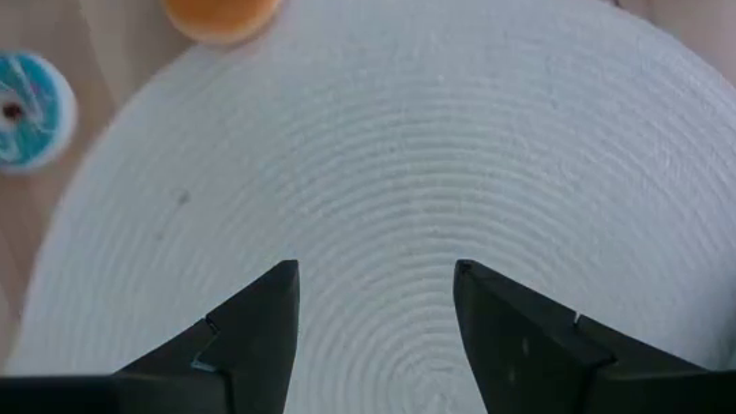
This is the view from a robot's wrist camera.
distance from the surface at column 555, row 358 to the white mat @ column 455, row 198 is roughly 12.9 centimeters
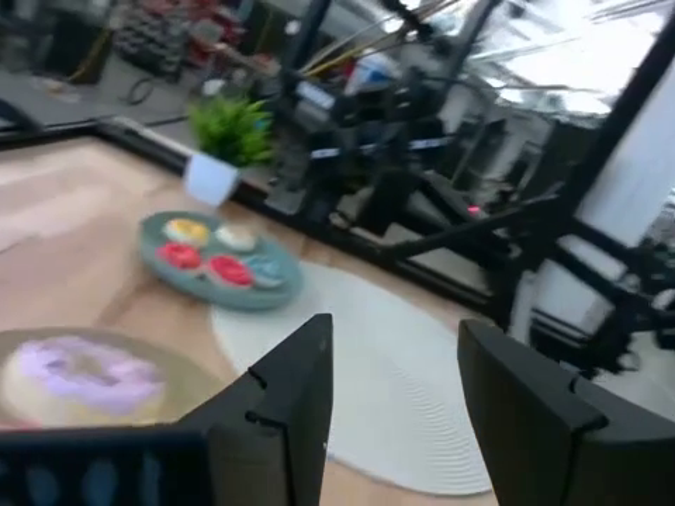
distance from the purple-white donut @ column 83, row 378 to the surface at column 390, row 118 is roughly 46.3 centimeters
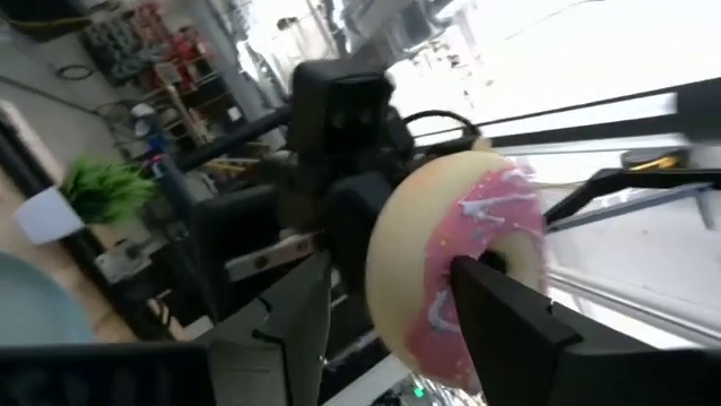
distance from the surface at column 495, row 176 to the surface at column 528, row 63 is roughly 236.5 centimeters
